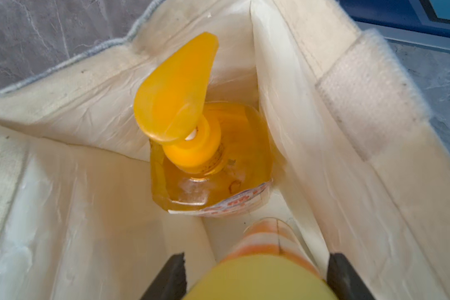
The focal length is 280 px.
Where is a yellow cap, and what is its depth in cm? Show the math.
Pixel: (170, 97)
Opposite edges: (133, 104), (204, 102)
Apparent size = sqrt((204 - 133)**2 + (104 - 102)**2) = 71 px
Physical size ~ 3.1 cm
Depth = focal length * physical size / apparent size = 280 * 3.1 / 71 = 12.2 cm
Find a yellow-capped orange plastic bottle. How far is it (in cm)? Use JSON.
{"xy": [209, 140], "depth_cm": 16.1}
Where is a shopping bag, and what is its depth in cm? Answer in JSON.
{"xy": [34, 241], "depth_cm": 13.7}
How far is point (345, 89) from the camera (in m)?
0.123
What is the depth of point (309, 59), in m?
0.137
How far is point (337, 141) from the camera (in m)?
0.136
